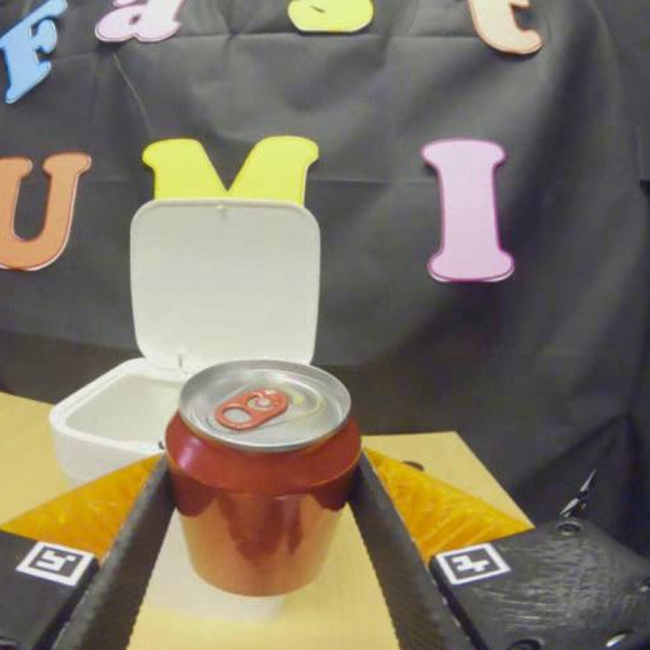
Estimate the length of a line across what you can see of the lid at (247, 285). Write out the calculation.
Physical span ≈ 19.8 cm
Opposite edges: (130, 285), (318, 285)
Span in the image = 318 − 130 = 188 px
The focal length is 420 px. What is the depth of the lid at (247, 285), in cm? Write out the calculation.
Depth = focal length × physical span ÷ span in the image = 420 × 19.8 ÷ 188 = 44.2 cm
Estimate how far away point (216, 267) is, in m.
0.417
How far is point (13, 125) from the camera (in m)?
0.844
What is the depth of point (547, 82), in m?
0.639
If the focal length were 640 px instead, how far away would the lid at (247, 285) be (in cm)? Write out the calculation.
Depth = focal length × physical span ÷ span in the image = 640 × 19.8 ÷ 188 = 67.4 cm
